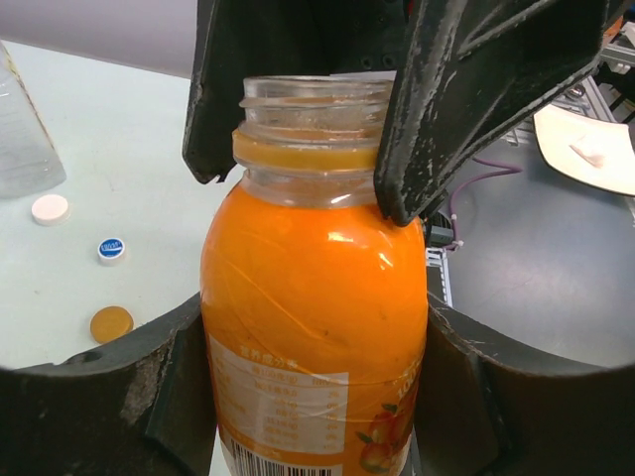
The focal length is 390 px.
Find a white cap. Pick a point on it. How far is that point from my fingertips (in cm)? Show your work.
Where the fingertips would meet: pixel (316, 287), depth ≈ 14.9 cm
White cap: pixel (50, 209), depth ≈ 46.5 cm
Ahead = object depth - fingertip depth = 46.5 - 14.9 = 31.6 cm
Right of the fingertips ≈ -32.7 cm
Down from the fingertips ≈ -5.6 cm
Distance = √(ahead² + right² + down²) = √(31.6² + (-32.7)² + (-5.6)²) = 45.8 cm
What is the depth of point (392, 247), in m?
0.089
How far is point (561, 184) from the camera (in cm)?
69.3
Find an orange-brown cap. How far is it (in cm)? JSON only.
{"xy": [111, 324], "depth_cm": 40.5}
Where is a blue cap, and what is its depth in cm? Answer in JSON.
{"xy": [111, 249], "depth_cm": 44.8}
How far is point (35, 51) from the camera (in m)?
0.628
